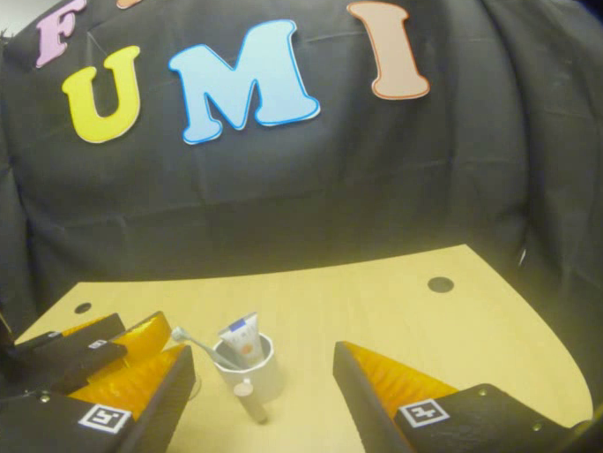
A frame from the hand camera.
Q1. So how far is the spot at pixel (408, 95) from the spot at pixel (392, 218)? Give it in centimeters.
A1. My estimate is 33.2cm.

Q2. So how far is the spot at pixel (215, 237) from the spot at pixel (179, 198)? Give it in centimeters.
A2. My estimate is 14.9cm.

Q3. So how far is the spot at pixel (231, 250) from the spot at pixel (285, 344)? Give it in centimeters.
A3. My estimate is 37.4cm.

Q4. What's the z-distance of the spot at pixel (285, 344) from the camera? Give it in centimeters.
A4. About 39.4cm.

